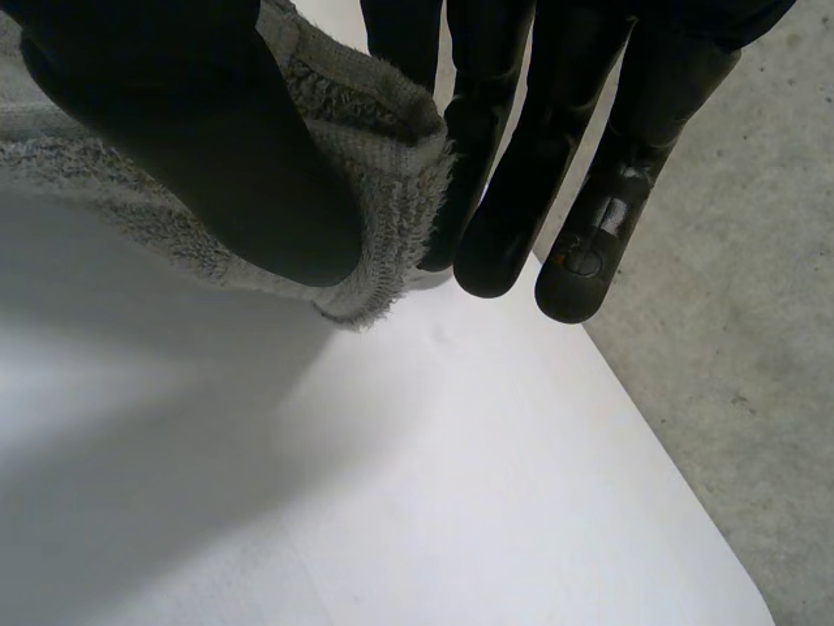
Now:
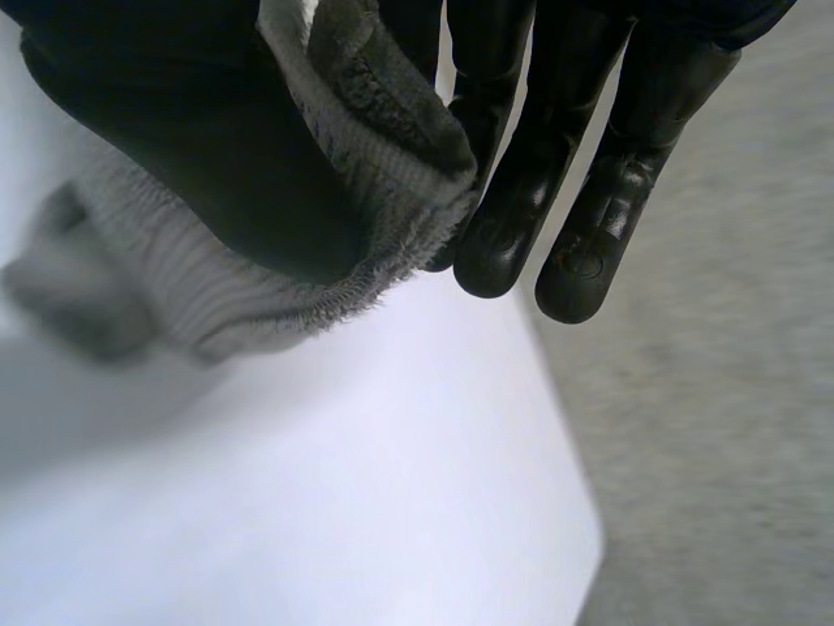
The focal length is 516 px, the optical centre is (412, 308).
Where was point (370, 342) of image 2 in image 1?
[458, 416]
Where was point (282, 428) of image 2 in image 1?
[380, 560]
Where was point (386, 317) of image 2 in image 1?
[467, 382]
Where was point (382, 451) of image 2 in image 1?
[509, 561]
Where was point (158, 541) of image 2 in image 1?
out of view
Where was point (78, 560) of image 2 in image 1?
out of view
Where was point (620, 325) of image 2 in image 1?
[721, 343]
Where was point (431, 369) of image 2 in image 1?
[532, 437]
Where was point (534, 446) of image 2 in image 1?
[663, 510]
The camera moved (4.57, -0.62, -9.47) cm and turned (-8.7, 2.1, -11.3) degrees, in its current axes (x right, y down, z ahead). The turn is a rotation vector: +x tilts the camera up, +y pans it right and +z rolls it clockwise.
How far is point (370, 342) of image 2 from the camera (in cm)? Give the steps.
In image 1: (458, 416)
Lens distortion: small
With the camera's turn undone = (458, 416) rotated by (8.7, -2.1, 11.3) degrees = (424, 341)
Disparity in x = 424 - 370 = 54 px
Pixels from centre = 424 - 412 = 12 px
Depth = (focal length * move right - pixels from centre * move ahead) / disparity = (516 * 4.57 - 12 * (-9.47)) / 54 = (2358.12 - (-113.64)) / 54 = 2471.76 / 54 = 45.8 cm
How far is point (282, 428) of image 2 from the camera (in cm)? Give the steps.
In image 1: (380, 560)
Lens distortion: small
With the camera's turn undone = (380, 560) rotated by (8.7, -2.1, 11.3) degrees = (325, 458)
Disparity in x = 325 - 282 = 43 px
Pixels from centre = 325 - 412 = -87 px
Depth = (focal length * move right - pixels from centre * move ahead) / disparity = (516 * 4.57 - (-87) * (-9.47)) / 43 = (2358.12 - 823.89) / 43 = 1534.23 / 43 = 35.7 cm
